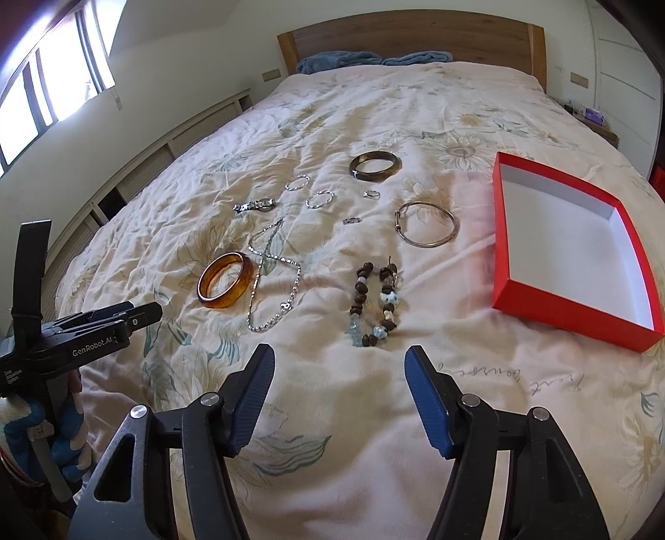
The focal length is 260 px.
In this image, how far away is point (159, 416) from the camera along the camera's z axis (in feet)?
0.201

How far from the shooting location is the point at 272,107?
0.943 metres

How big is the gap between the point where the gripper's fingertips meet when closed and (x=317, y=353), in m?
0.058

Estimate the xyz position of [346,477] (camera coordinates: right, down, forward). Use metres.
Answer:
(0.004, 0.122, 0.126)

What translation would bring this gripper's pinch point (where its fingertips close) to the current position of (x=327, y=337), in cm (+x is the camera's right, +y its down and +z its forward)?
(-1.0, 0.6, 6.4)

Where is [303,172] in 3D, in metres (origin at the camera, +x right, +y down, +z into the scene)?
(-0.057, -0.177, 0.382)

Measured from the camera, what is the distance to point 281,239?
286mm

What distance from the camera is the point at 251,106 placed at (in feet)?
5.836

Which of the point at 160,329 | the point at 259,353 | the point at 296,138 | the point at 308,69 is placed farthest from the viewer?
the point at 308,69

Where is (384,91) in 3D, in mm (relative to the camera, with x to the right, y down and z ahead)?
(157, -667, 698)

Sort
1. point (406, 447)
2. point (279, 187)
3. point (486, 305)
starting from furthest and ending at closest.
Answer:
point (279, 187) → point (486, 305) → point (406, 447)

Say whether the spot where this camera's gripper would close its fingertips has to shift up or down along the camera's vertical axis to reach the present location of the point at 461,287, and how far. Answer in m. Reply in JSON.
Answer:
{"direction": "up", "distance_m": 0.033}

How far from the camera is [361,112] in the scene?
509 mm

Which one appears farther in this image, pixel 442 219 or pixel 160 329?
pixel 442 219

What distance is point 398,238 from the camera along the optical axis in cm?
25.4

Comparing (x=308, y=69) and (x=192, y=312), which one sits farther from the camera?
(x=308, y=69)

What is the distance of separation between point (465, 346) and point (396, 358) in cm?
5.2

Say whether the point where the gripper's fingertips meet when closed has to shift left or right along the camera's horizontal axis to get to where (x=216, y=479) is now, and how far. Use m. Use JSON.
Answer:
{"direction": "left", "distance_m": 0.030}

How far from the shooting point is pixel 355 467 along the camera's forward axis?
13.0cm

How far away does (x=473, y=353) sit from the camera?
16.1cm

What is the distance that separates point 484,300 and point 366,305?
9.9 centimetres

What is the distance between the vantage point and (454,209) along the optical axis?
263 millimetres

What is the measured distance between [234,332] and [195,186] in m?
0.413

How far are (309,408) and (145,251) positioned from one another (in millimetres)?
410

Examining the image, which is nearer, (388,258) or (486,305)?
(486,305)

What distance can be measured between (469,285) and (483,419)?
6.17 inches

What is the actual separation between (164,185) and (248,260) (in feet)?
1.961
